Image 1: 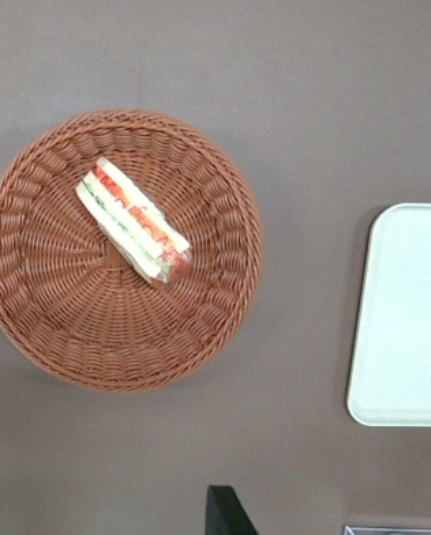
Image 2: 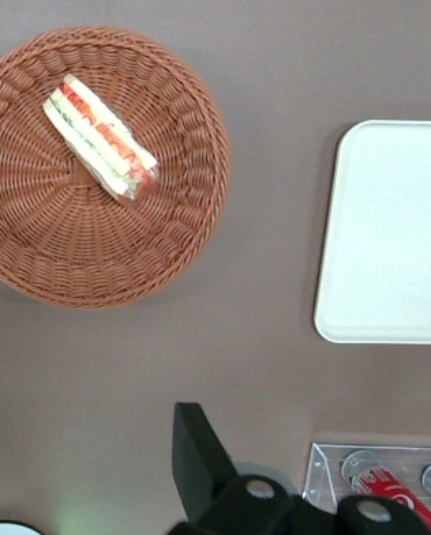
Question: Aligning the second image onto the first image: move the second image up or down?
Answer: down

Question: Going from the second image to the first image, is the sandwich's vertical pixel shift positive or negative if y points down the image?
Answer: positive

